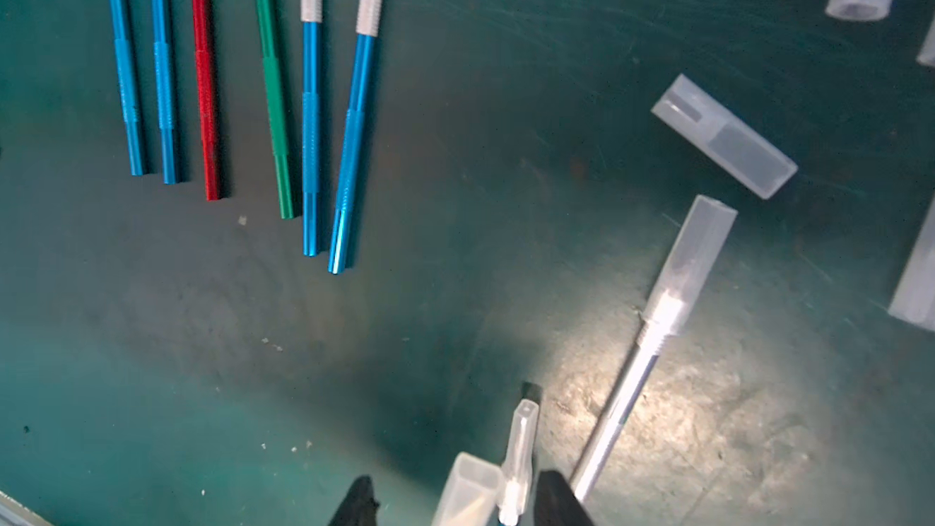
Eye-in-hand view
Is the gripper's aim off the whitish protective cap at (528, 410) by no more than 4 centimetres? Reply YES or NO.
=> NO.
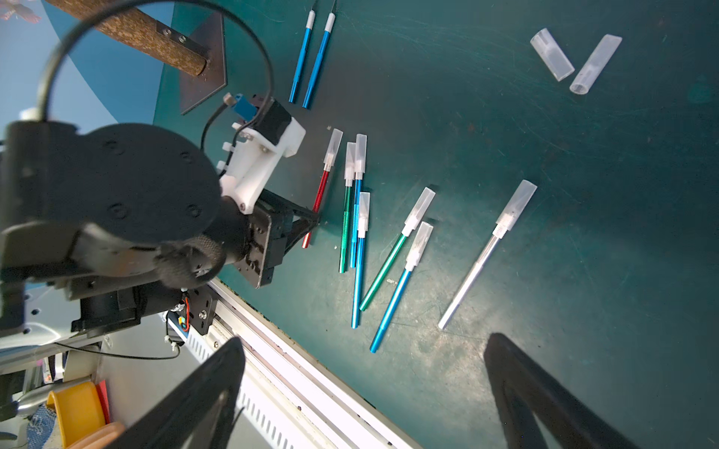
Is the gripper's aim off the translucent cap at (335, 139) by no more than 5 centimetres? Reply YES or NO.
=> YES.
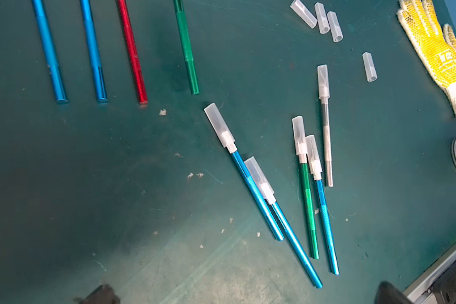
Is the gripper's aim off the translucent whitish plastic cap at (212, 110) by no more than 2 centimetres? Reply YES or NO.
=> NO.
